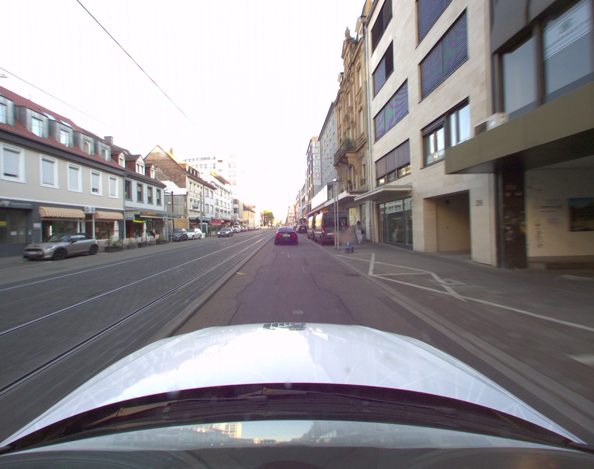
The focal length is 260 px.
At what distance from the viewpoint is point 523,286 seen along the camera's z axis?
6460mm

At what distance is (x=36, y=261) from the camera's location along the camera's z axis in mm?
13595

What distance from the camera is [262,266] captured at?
33.4 ft

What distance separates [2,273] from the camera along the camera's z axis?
10.2 metres

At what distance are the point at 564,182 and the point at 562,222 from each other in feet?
3.98

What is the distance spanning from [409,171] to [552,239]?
715cm

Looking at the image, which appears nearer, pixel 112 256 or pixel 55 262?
pixel 55 262

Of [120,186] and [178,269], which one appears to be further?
[120,186]

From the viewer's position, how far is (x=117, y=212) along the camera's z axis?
81.2 ft

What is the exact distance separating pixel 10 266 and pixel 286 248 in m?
14.4

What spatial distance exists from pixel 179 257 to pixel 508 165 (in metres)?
13.5

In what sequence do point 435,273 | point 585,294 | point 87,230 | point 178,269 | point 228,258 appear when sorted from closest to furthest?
1. point 585,294
2. point 435,273
3. point 178,269
4. point 228,258
5. point 87,230

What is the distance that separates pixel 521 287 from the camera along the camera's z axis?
20.8 feet

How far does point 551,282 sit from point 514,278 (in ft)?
2.22

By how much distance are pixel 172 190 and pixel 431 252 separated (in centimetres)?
4140

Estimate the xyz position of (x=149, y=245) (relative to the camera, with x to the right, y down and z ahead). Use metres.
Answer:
(-13.48, 1.02, 23.05)

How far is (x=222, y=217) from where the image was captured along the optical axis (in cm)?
6960

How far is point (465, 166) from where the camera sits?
7652 millimetres

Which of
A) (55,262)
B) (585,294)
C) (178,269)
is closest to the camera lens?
(585,294)

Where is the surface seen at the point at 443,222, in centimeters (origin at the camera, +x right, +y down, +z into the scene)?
(707, -62, 1329)

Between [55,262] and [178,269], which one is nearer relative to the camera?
[178,269]

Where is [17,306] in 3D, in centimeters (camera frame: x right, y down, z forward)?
(-542, 138, 480)

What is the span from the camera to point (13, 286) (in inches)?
264
